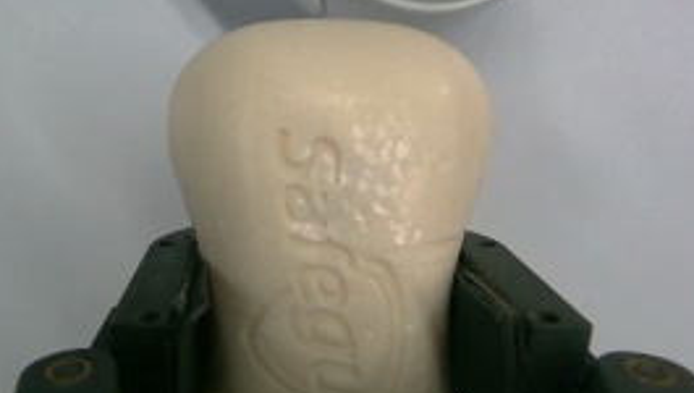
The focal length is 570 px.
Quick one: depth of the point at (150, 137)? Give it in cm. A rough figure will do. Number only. 18
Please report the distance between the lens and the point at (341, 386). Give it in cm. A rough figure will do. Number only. 8
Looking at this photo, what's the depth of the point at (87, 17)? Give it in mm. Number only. 180
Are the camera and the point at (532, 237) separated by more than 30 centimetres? no
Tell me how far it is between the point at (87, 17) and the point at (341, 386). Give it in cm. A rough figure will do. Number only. 16
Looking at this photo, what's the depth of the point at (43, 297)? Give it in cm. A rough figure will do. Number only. 16
